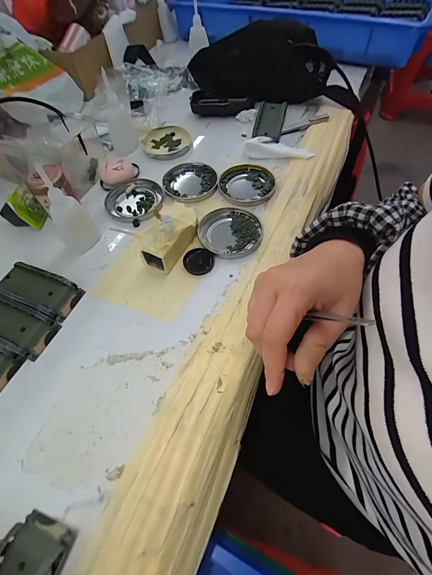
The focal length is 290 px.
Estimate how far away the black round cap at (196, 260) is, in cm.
34.6
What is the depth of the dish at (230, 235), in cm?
36.8
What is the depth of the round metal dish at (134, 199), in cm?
40.9
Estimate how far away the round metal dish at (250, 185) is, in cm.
41.8
